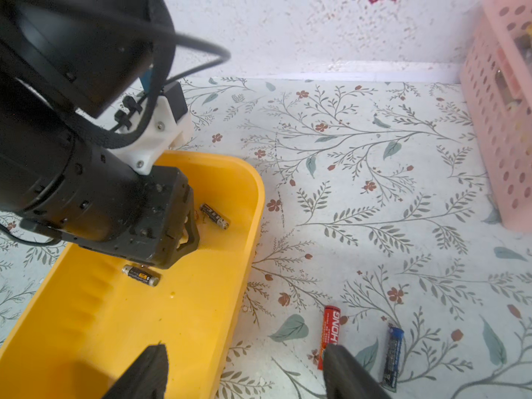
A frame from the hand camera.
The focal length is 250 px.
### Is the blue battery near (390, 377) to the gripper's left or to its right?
right

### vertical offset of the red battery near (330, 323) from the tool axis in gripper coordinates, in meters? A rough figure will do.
down: 0.08 meters

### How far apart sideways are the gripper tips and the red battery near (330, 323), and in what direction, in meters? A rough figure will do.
right: 0.07 meters

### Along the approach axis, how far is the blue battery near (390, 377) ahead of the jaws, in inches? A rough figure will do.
roughly 2 inches

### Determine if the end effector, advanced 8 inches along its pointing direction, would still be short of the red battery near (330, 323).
no

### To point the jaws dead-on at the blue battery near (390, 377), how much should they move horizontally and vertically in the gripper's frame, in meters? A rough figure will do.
right: 0.11 meters / down: 0.09 meters

